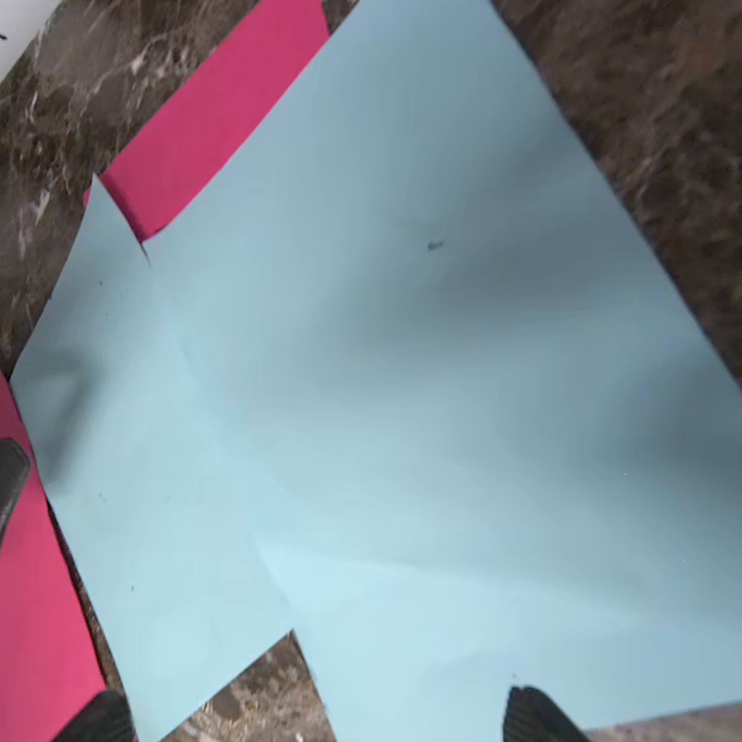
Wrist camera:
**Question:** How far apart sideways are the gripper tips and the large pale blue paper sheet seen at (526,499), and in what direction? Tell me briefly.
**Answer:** 58mm right, more or less.

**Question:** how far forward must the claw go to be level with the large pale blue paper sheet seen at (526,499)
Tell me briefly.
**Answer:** 56mm.

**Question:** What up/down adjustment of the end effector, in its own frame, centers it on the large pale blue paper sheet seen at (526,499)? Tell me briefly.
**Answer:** It's 5mm up.

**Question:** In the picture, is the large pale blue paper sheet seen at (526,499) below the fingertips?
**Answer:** No.

